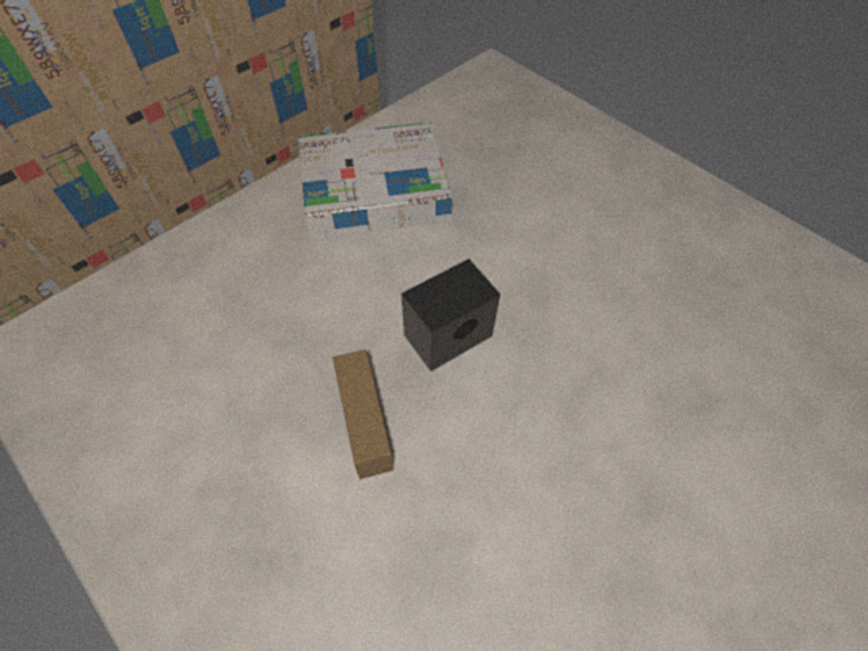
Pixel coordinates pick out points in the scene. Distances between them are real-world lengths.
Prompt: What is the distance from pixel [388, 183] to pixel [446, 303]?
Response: about 6.4 inches

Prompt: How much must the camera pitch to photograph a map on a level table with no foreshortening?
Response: about 33°

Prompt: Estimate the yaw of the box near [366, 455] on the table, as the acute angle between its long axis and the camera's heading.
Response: about 16°

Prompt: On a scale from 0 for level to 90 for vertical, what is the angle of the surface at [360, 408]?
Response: about 0°

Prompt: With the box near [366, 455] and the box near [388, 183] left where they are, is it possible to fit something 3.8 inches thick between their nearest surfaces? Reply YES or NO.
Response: YES

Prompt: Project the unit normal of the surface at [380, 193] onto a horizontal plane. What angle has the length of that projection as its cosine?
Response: about 90°

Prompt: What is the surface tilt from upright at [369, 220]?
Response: about 0°

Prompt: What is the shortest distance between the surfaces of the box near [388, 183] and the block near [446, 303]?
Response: about 3.7 inches

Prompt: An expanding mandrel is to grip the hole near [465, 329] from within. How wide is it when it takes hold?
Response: about 0.9 inches

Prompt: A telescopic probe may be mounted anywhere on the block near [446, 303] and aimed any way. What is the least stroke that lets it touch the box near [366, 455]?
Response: about 1.6 inches

